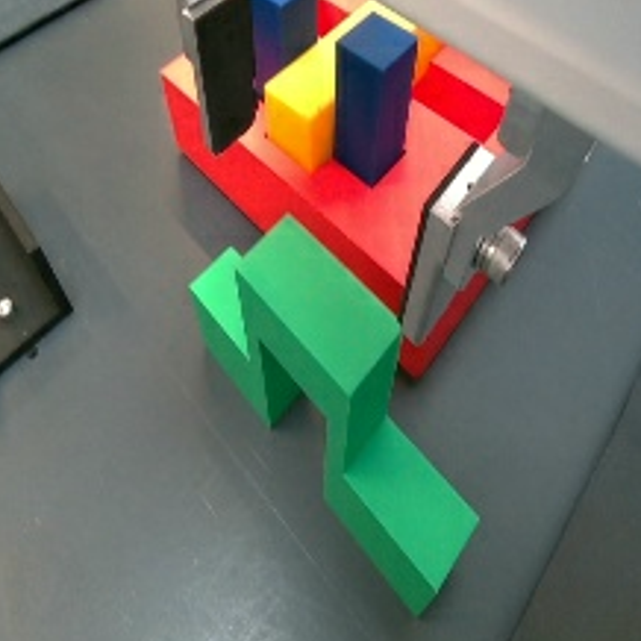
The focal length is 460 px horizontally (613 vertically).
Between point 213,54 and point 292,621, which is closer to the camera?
point 213,54

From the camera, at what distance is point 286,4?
0.815ft

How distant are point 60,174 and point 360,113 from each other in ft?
0.81

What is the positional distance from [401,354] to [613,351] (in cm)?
13.0

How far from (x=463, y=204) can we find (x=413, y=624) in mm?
168

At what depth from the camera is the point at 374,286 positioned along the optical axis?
0.25 metres

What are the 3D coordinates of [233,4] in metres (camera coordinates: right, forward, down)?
(-0.027, 0.141, -0.075)

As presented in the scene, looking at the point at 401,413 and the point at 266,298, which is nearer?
the point at 266,298

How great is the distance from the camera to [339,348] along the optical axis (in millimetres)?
163

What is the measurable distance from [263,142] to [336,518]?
17.0 centimetres

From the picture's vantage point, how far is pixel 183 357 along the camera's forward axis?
0.28 meters

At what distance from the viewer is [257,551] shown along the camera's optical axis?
0.23m

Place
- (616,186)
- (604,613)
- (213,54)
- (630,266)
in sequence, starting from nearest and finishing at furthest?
(213,54), (604,613), (630,266), (616,186)

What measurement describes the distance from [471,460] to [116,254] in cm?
24.7

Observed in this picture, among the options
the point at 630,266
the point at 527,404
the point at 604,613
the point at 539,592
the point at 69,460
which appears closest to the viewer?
the point at 604,613

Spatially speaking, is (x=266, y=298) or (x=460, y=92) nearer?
(x=266, y=298)

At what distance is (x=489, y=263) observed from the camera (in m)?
0.11

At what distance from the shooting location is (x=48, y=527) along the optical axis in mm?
230

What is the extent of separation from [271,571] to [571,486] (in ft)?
0.52

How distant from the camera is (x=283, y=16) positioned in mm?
251

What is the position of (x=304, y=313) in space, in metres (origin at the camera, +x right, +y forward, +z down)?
(-0.006, 0.169, -0.002)

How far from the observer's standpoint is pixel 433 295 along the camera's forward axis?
0.406 ft

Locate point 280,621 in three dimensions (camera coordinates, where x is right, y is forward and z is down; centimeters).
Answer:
(-1.9, 21.6, 10.6)
